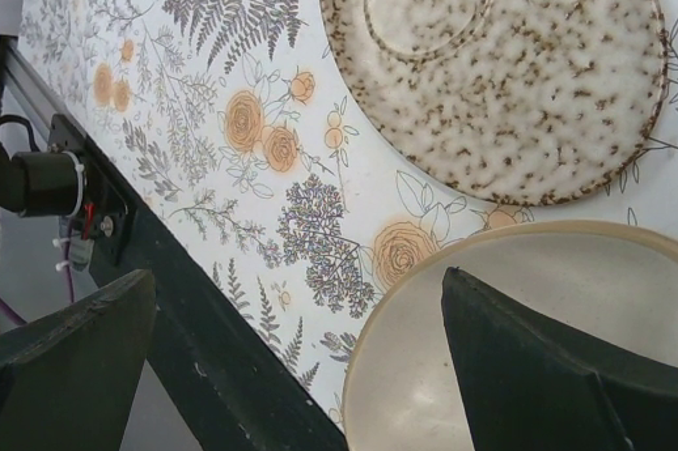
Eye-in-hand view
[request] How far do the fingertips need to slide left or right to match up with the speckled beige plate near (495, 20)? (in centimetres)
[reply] Right: 7.9 centimetres.
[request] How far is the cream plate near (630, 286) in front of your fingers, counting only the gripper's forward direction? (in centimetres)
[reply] 0.6 centimetres.
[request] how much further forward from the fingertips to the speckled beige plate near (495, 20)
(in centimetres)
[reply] 11.3 centimetres.
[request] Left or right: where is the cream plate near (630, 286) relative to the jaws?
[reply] Right.
